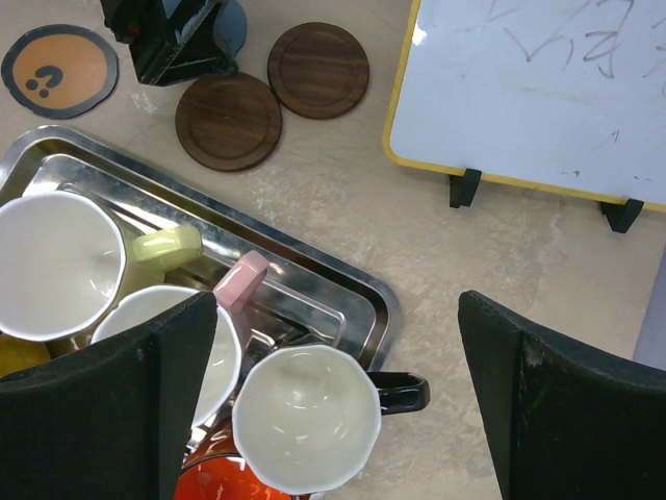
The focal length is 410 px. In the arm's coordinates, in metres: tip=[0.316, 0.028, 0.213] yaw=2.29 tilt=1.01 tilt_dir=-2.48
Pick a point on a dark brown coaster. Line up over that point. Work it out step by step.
Dark brown coaster: pixel (317, 63)
Where the gripper would land: (317, 301)
Gap right in the image: about -0.001 m
Gap up in the image: about 0.211 m
Image right, in the arm's axes = (cos(yaw), sin(yaw)) = (cos(2.29), sin(2.29)) = (-0.659, 0.752)
Image up, in the arm's axes = (-sin(yaw), cos(yaw)) = (-0.752, -0.659)
Move = gap right * image right + gap up * image up = -0.001 * (-0.659, 0.752) + 0.211 * (-0.752, -0.659) = (-0.158, -0.140) m
New position = tip + move = (0.316, 0.028) + (-0.158, -0.140) = (0.158, -0.112) m
Distance to move = sqrt((-0.158)^2 + (-0.140)^2) = 0.211 m
Lined up before the move (within 0.02 m)? 0.211 >= 0.02, so no
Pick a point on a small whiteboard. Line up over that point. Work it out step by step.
Small whiteboard: pixel (539, 94)
Where the gripper would land: (317, 301)
Gap right in the image: about 0.168 m
Gap up in the image: about 0.157 m
Image right, in the arm's axes = (cos(yaw), sin(yaw)) = (cos(2.29), sin(2.29)) = (-0.659, 0.752)
Image up, in the arm's axes = (-sin(yaw), cos(yaw)) = (-0.752, -0.659)
Move = gap right * image right + gap up * image up = 0.168 * (-0.659, 0.752) + 0.157 * (-0.752, -0.659) = (-0.229, 0.023) m
New position = tip + move = (0.316, 0.028) + (-0.229, 0.023) = (0.087, 0.051) m
Distance to move = sqrt((-0.229)^2 + 0.023^2) = 0.230 m
Lined up before the move (within 0.02 m)? 0.230 >= 0.02, so no
